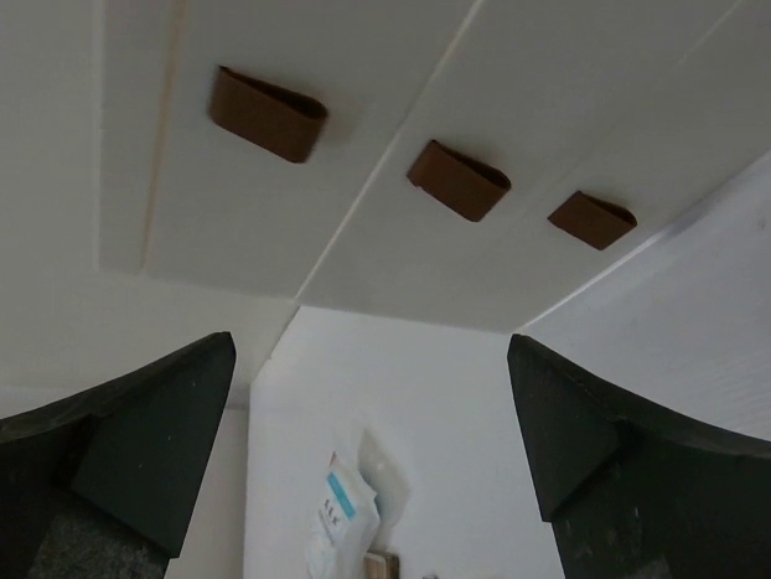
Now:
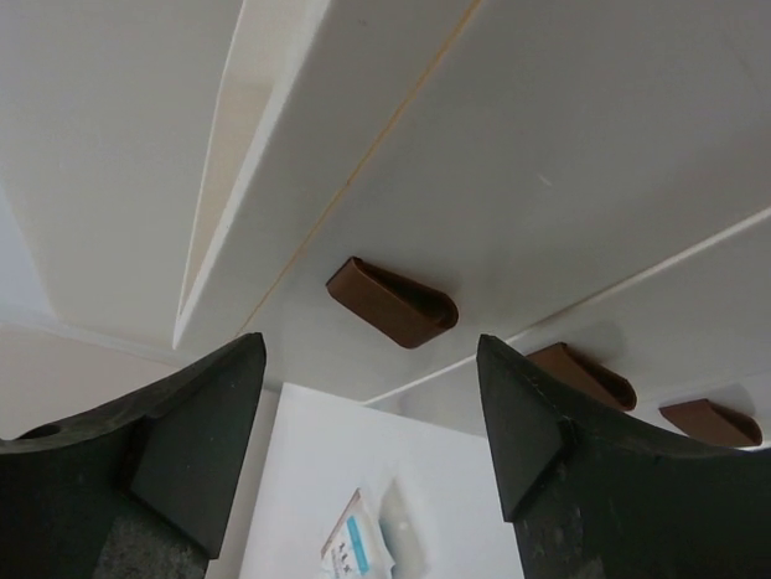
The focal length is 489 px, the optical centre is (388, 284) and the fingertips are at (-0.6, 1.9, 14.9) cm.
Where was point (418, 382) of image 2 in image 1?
[336, 237]
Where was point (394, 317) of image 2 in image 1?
[274, 124]
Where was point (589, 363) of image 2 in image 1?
[472, 162]
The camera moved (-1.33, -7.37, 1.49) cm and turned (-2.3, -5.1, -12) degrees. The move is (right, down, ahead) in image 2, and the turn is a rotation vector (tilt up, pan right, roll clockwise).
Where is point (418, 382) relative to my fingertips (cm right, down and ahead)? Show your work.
Match in image 1: (336, 237)
Lens distortion: small
Corrected for the turn = (336, 237) rotated by (2.3, 5.1, 12) degrees = (392, 212)
Parallax in y = 212 − 382 = -170 px
Pixels from centre = 212 − 284 = -72 px
Depth = (focal length × move down − pixels from centre × move ahead) ÷ parallax = (489 × (-7.37) − (-72) × 1.49) ÷ (-170) = (-3603.93 − (-107.28)) ÷ (-170) = -3496.65 ÷ (-170) = 20.6 cm
Right of the camera = (x − centre x) × depth ÷ focal length = (418 − 388) × 20.6 ÷ 489 = 1.3 cm
Down from the camera = (y − centre y) × depth ÷ focal length = (382 − 284) × 20.6 ÷ 489 = 4.1 cm
Offset = (right, down, depth) − fingertips = (1.3, 4.1, 20.6) − (-0.6, 1.9, 14.9) = (1.9, 2.2, 5.7) cm
Would the fingertips close on that exact spot? no
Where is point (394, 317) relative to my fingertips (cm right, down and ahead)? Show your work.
Match in image 1: (274, 124)
Lens distortion: small
Corrected for the turn = (274, 124) rotated by (2.3, 5.1, 12) degrees = (355, 89)
Parallax in y = 89 − 317 = -228 px
Pixels from centre = 89 − 284 = -195 px
Depth = (focal length × move down − pixels from centre × move ahead) ÷ parallax = (489 × (-7.37) − (-195) × 1.49) ÷ (-228) = (-3603.93 − (-290.55)) ÷ (-228) = -3313.38 ÷ (-228) = 14.5 cm
Right of the camera = (x − centre x) × depth ÷ focal length = (394 − 388) × 14.5 ÷ 489 = 0.2 cm
Down from the camera = (y − centre y) × depth ÷ focal length = (317 − 284) × 14.5 ÷ 489 = 1.0 cm
Offset = (right, down, depth) − fingertips = (0.2, 1.0, 14.5) − (-0.6, 1.9, 14.9) = (0.8, -0.9, -0.4) cm
Would the fingertips close on that exact spot? yes
